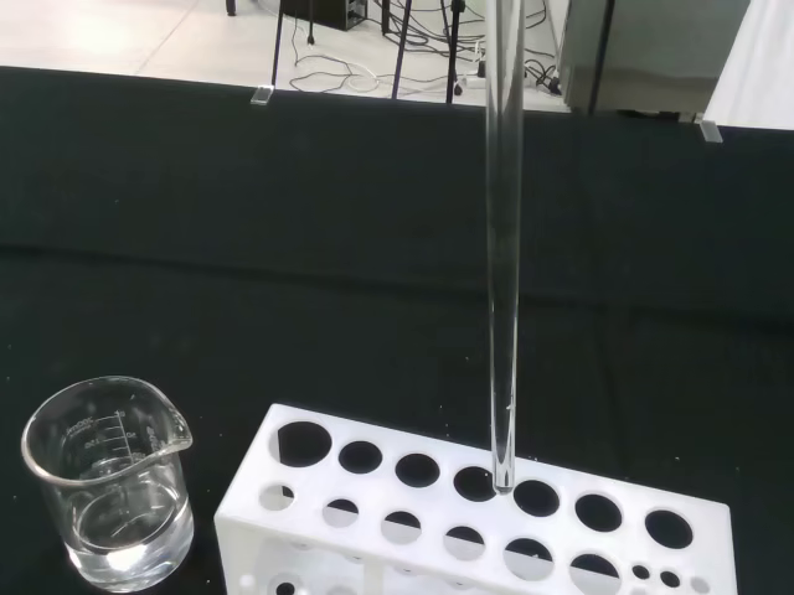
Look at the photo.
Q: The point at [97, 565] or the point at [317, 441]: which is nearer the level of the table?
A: The point at [97, 565].
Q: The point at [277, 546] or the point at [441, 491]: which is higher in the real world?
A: The point at [441, 491].
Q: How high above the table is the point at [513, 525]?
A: 10.3 cm.
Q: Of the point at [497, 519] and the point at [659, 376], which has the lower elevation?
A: The point at [659, 376].
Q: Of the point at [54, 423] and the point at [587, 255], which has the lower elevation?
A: The point at [587, 255].
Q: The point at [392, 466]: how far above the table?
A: 9.1 cm.
